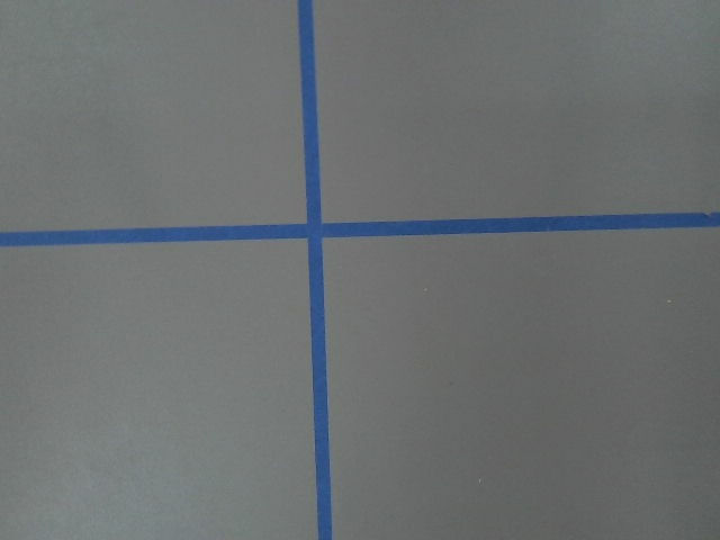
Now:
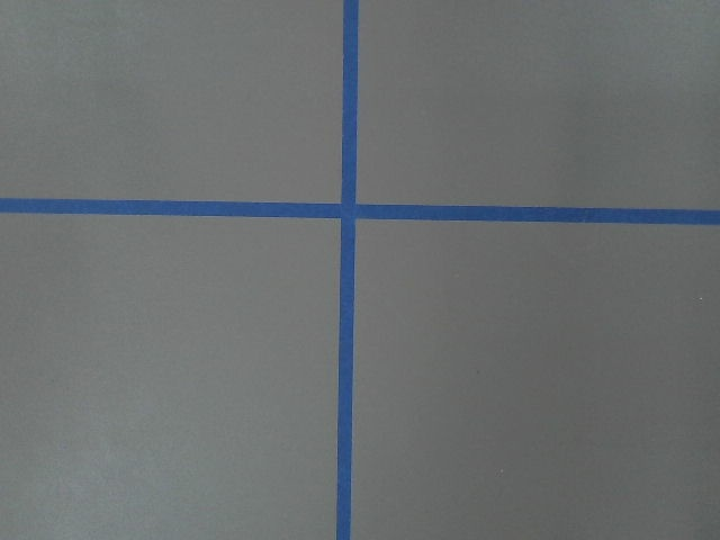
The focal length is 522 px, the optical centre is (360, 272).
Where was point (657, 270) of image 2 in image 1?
[624, 275]
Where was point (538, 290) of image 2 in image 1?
[506, 300]
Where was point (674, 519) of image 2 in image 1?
[654, 522]
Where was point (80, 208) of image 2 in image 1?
[52, 240]
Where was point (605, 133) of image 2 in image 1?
[565, 141]
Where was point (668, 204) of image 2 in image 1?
[632, 209]
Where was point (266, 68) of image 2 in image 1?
[226, 94]
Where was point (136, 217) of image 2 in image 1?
[107, 246]
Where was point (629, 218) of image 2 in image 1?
[593, 225]
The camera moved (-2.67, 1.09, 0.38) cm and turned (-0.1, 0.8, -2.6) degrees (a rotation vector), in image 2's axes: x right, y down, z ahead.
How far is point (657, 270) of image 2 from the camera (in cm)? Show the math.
Same point in image 1: (624, 275)
Lens distortion: small
With the camera's turn undone = (624, 275) rotated by (0.1, -0.8, 2.6) degrees = (615, 286)
Disparity in x = 615 - 657 = -42 px
Pixels from centre = 615 - 360 = 255 px
Depth = (focal length * move right - pixels from centre * move ahead) / disparity = (522 * (-2.67) - 255 * 0.38) / (-42) = (-1393.74 - 96.9) / (-42) = -1490.64 / (-42) = 35.5 cm
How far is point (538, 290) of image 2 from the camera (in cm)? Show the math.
Same point in image 1: (506, 300)
Lens distortion: small
With the camera's turn undone = (506, 300) rotated by (0.1, -0.8, 2.6) degrees = (497, 305)
Disparity in x = 497 - 538 = -41 px
Pixels from centre = 497 - 360 = 137 px
Depth = (focal length * move right - pixels from centre * move ahead) / disparity = (522 * (-2.67) - 137 * 0.38) / (-41) = (-1393.74 - 52.06) / (-41) = -1445.8 / (-41) = 35.3 cm
